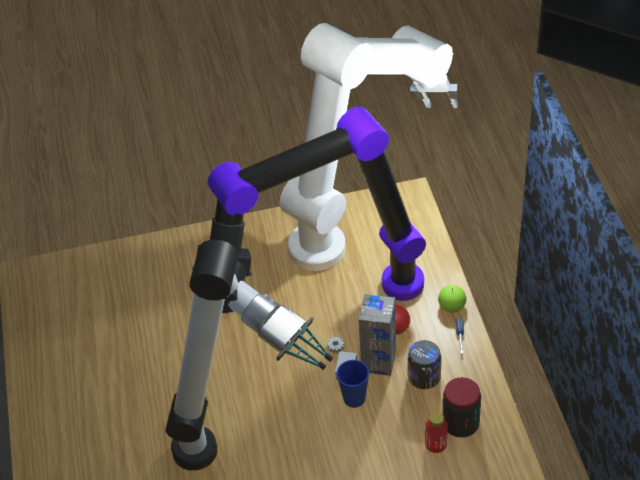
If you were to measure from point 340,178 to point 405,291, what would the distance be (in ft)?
4.014

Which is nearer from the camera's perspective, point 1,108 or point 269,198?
point 269,198

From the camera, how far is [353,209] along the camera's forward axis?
10.667 feet

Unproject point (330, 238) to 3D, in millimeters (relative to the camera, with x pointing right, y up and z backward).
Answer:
(26, 4, -3105)

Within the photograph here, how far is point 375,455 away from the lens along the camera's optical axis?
2.762 meters

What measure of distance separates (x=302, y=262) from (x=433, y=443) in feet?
1.990

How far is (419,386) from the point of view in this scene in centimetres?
285.9

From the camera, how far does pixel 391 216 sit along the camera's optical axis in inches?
111.26

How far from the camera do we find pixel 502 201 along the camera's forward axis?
13.388 ft

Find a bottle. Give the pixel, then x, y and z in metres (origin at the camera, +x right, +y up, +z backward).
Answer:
(436, 433), at (0.247, -0.411, -2.704)

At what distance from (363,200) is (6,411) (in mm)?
1033

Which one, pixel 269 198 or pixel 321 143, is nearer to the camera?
pixel 321 143

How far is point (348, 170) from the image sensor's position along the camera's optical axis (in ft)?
13.820

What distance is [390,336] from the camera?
2.796 metres

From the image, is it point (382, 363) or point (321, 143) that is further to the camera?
point (382, 363)

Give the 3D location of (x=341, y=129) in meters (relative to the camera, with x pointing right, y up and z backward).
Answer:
(0.044, 0.227, -2.623)

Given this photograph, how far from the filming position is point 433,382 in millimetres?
2852

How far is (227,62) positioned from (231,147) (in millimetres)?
444
